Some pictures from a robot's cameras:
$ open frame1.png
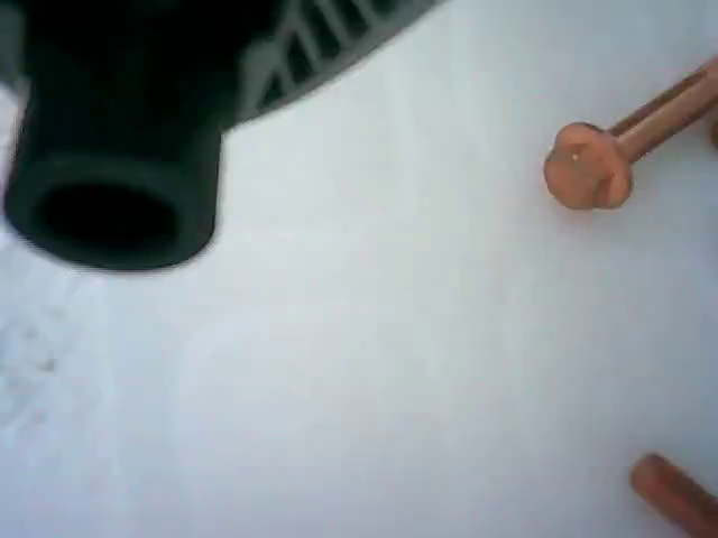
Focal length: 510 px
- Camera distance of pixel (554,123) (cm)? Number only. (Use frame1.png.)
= 22.0
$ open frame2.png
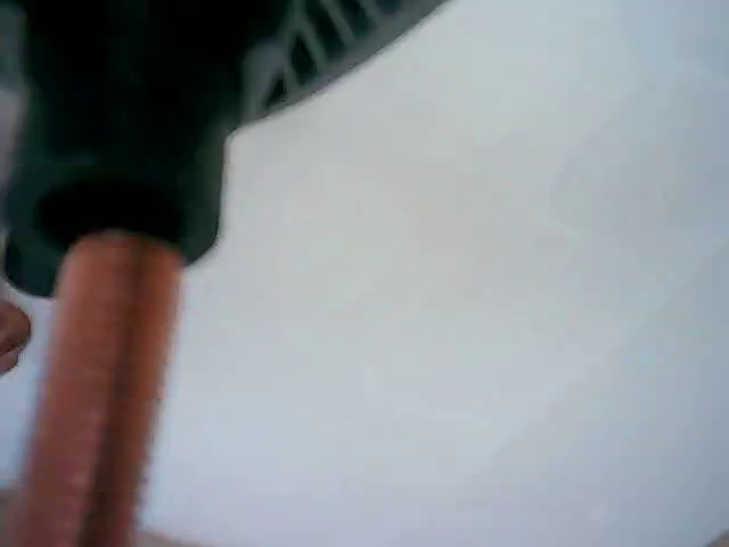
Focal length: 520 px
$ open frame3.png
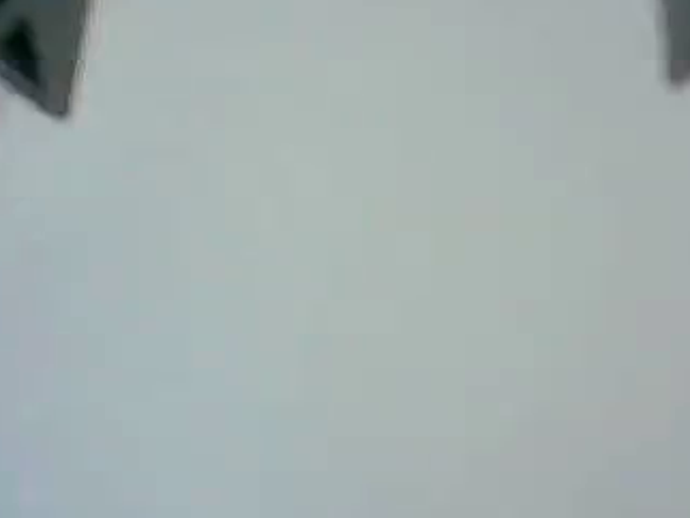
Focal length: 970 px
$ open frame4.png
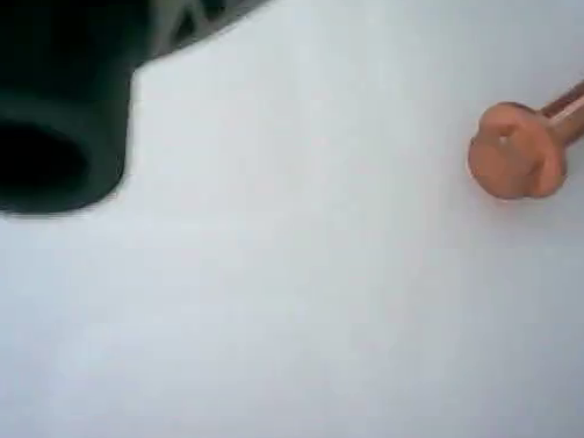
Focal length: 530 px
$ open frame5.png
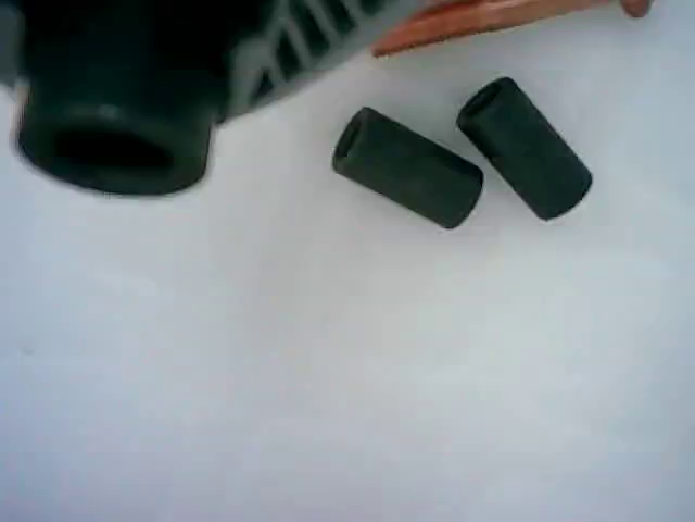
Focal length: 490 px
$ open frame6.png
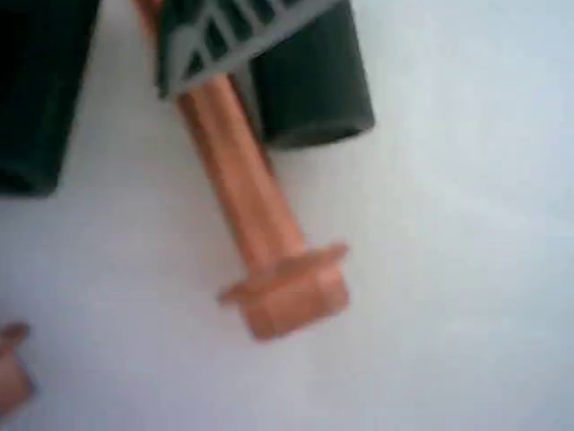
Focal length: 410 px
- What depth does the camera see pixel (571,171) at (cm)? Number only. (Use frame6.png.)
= 14.6
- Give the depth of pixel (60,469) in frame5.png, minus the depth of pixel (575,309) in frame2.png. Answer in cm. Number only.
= 5.5
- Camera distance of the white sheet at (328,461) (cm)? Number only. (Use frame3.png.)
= 21.6
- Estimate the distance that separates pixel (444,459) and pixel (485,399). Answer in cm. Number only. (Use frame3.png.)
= 1.6
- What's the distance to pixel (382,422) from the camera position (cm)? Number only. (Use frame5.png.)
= 25.5
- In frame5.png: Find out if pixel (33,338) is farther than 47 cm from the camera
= No
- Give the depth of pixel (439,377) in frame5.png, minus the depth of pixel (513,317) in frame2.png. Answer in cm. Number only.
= 5.8
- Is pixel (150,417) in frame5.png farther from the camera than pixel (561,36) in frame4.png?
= Yes
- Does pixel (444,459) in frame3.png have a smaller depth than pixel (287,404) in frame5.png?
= Yes
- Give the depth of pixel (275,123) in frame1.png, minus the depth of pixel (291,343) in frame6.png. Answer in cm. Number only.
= 5.1
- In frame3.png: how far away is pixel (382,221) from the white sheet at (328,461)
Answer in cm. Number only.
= 5.4
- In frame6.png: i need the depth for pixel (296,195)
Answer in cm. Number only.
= 16.3
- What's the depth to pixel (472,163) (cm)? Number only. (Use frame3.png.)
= 21.8
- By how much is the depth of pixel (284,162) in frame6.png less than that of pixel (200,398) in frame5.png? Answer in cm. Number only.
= 10.2
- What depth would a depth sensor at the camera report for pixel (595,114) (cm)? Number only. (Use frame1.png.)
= 21.8
